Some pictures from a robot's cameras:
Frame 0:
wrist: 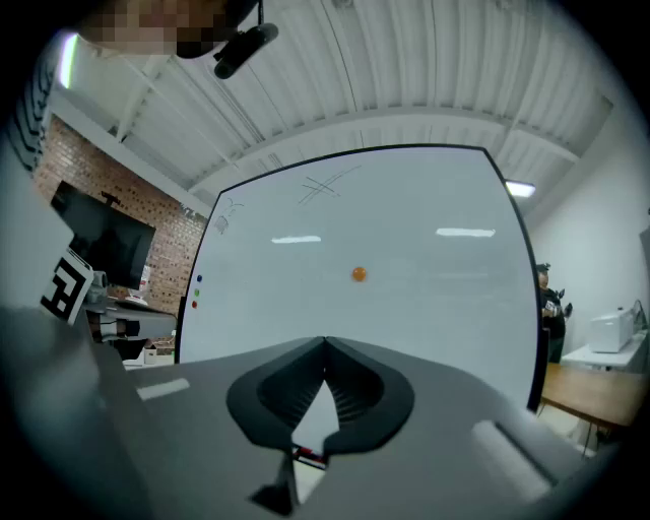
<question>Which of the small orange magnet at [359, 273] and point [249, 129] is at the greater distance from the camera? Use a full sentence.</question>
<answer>Out of the small orange magnet at [359, 273] and point [249, 129], the one further from the camera is point [249, 129].</answer>
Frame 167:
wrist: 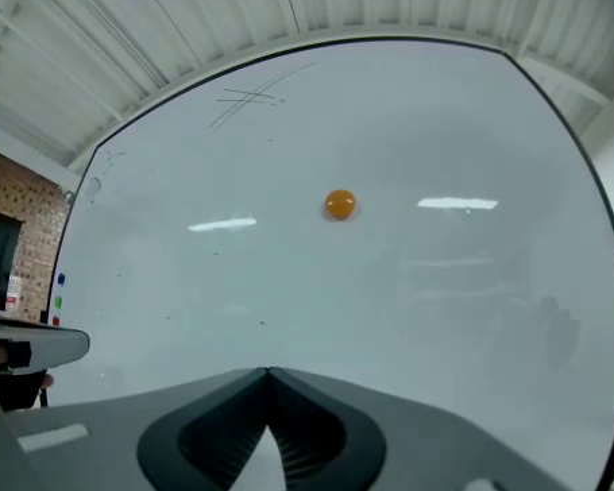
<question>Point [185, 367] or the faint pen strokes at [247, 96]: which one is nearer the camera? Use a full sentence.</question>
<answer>In this photo, of point [185, 367] and the faint pen strokes at [247, 96], the one closer to the camera is point [185, 367].</answer>
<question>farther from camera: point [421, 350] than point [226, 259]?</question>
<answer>no</answer>
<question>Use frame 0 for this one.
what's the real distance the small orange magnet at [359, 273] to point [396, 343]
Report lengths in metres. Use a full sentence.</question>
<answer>The distance of the small orange magnet at [359, 273] from point [396, 343] is about 0.168 metres.</answer>
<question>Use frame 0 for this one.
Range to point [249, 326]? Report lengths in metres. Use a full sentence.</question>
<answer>Point [249, 326] sits 0.378 metres from the camera.</answer>
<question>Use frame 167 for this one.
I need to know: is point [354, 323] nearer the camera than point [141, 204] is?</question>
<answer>yes</answer>
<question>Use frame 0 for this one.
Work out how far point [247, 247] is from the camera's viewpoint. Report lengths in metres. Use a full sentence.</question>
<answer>From the lens, point [247, 247] is about 0.493 metres away.</answer>
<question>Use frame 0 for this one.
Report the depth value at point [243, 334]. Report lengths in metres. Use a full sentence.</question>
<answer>Seen from the camera, point [243, 334] lies at a depth of 0.374 metres.</answer>
